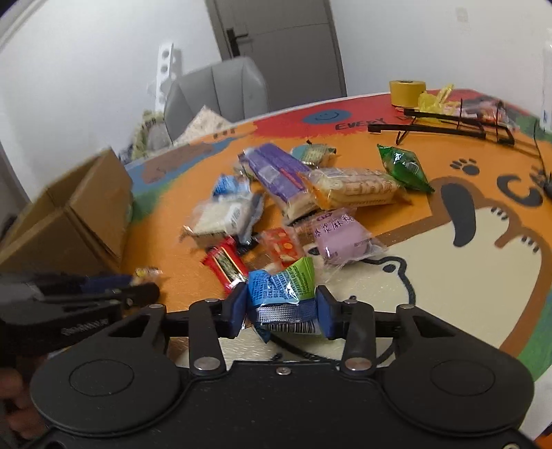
Question: At what distance from the camera does the red bar located at (224, 264) appear?
1. 195 millimeters
2. 1425 millimeters
3. 734 millimeters
4. 378 millimeters
Answer: 1

Question: Where along the depth axis is the purple pack located at (276, 173), counting from the camera?
1. 508 millimeters
2. 251 millimeters
Answer: 2

Question: Verify: the pink pack located at (340, 235) has smaller depth from the camera than the spot at (341, 69).
1. No
2. Yes
Answer: 2

